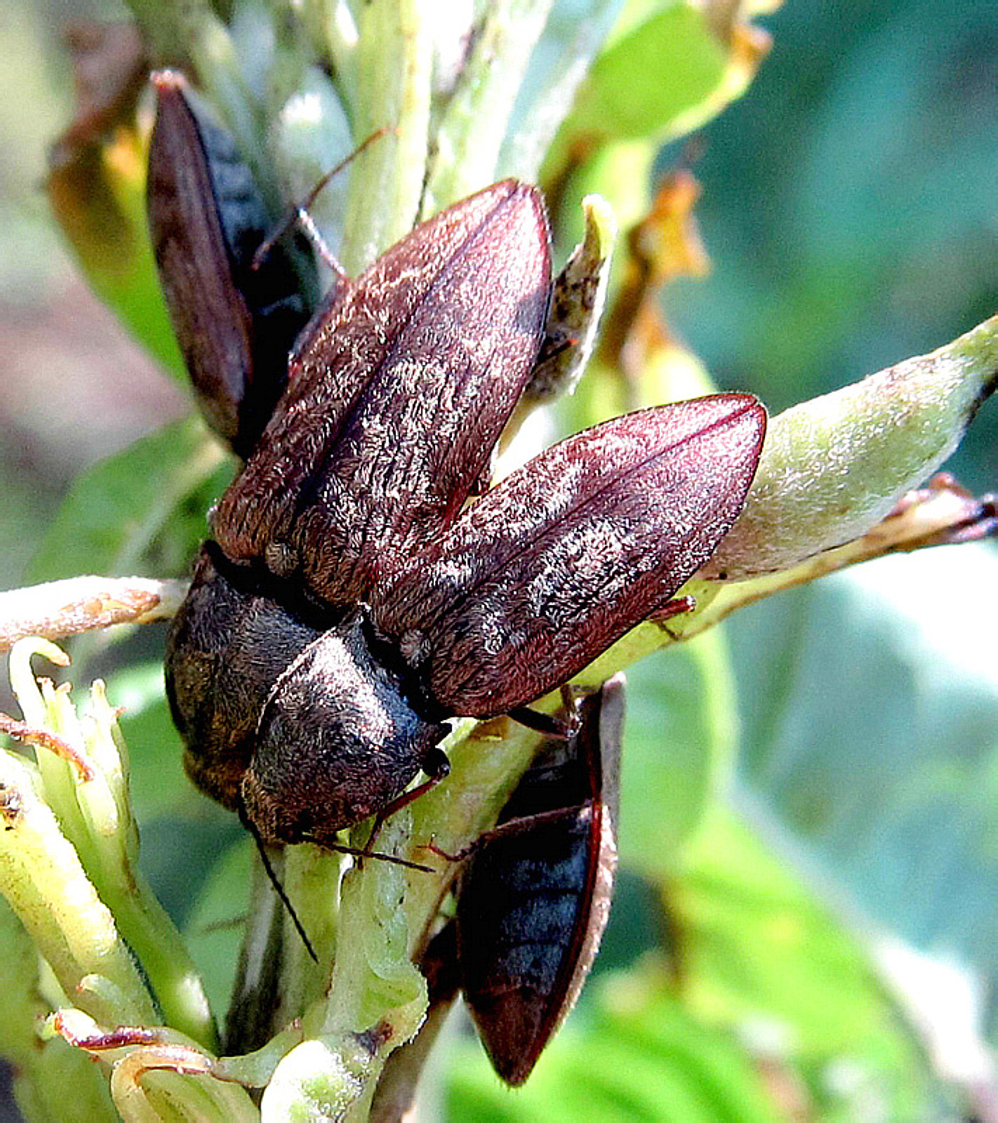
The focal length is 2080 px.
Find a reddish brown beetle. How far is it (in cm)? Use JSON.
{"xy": [404, 550], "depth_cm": 4.4}
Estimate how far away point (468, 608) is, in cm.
4.5
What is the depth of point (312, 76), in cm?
4.8
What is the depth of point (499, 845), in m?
0.043
